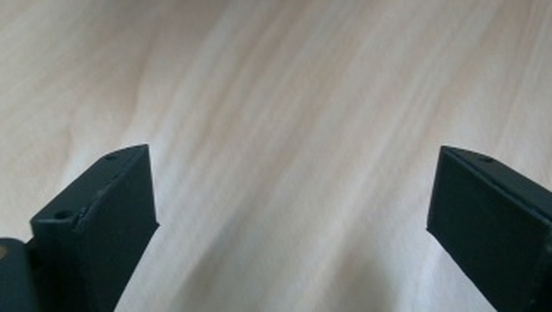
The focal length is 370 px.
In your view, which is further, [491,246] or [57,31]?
[57,31]

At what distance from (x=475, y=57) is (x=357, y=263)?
0.361ft

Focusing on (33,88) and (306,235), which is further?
(33,88)

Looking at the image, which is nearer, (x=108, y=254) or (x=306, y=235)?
(x=108, y=254)

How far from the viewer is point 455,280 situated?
0.12m

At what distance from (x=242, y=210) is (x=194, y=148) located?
1.22 inches

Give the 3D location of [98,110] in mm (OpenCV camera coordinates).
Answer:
(-71, -18, 146)

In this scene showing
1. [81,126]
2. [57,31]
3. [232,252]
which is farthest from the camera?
[57,31]

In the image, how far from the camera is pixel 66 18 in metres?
0.17

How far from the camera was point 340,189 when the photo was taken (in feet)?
0.44

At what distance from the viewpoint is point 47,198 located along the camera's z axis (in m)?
0.13

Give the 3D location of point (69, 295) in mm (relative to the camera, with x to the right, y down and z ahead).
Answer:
(-39, 26, 67)

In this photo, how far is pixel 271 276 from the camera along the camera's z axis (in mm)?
118

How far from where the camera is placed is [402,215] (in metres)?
0.13

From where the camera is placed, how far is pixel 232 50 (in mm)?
165

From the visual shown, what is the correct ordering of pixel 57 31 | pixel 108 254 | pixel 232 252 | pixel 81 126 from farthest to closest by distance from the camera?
1. pixel 57 31
2. pixel 81 126
3. pixel 232 252
4. pixel 108 254

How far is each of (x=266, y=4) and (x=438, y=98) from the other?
90mm

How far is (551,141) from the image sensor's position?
14.7cm

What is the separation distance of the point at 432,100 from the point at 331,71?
43mm

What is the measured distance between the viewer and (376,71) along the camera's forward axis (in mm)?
162

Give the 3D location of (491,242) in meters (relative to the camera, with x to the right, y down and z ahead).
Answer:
(0.045, 0.018, 0.079)

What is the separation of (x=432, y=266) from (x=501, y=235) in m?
0.05

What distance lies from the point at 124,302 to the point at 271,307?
0.05 metres
